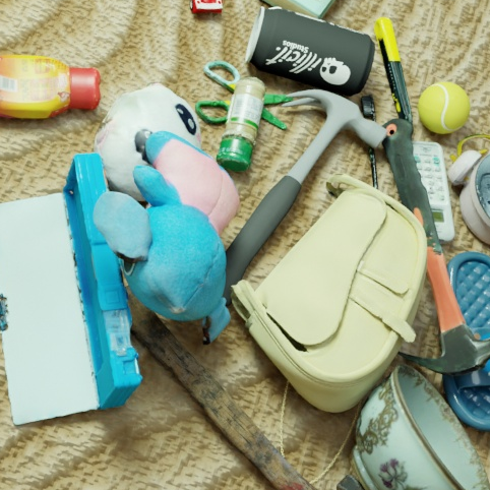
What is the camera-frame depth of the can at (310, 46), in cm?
114.6
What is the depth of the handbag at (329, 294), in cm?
99.1
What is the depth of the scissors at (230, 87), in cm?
113.7
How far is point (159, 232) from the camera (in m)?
0.880
